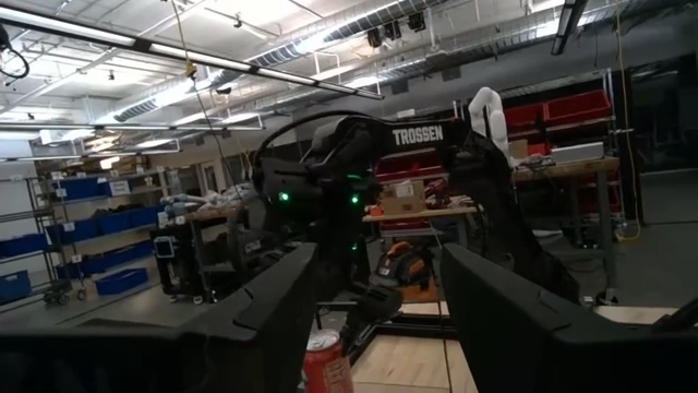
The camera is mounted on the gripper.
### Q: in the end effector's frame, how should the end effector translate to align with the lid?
left: 4.9cm, then down: 28.0cm

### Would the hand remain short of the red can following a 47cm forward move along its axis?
no

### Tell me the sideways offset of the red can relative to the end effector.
left: 4.4cm

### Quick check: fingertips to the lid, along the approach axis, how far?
28.2cm

